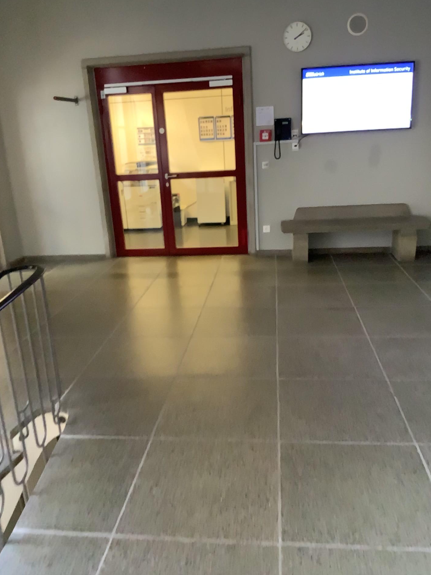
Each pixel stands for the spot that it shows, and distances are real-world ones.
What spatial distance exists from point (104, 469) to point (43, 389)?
53cm

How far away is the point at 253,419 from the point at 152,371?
0.92 metres

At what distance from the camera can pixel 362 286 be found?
4.88 metres

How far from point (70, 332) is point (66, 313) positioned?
1.66ft

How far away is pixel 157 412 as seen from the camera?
290cm

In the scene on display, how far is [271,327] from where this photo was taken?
13.3 feet

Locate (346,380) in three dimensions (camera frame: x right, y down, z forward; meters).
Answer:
(0.84, 0.59, 3.14)

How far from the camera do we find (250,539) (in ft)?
6.46

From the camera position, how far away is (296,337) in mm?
3842

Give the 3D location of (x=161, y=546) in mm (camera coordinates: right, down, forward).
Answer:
(-214, 1033, 1957)

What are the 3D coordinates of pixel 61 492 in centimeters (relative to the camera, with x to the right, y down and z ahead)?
(-72, 95, 228)

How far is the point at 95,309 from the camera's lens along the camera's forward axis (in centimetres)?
467

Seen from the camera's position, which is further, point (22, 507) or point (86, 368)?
point (86, 368)

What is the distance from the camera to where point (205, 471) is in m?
2.37

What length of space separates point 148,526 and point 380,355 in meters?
2.07

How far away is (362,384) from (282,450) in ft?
2.79

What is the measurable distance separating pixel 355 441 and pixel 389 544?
654 millimetres

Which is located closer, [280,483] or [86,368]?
[280,483]

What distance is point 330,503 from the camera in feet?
7.00

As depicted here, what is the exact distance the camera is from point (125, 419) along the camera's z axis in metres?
2.85
